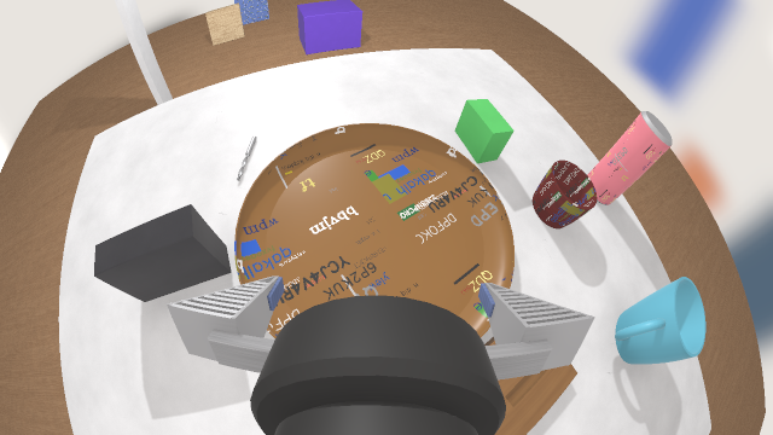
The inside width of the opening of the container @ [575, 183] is 5.6 centimetres.
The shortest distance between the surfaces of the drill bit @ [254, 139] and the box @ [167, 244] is 7.2 centimetres.
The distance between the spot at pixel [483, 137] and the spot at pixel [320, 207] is 18.1 centimetres.
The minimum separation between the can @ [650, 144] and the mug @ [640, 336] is 13.4 centimetres.
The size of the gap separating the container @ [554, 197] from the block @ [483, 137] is 5.5 centimetres.
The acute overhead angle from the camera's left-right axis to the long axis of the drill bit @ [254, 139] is 90°.
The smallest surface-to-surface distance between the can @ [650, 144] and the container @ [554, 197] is 5.4 centimetres.
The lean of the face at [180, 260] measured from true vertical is 0°.
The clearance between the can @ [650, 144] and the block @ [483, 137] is 13.9 centimetres.
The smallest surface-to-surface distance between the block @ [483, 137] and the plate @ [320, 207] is 2.5 centimetres.
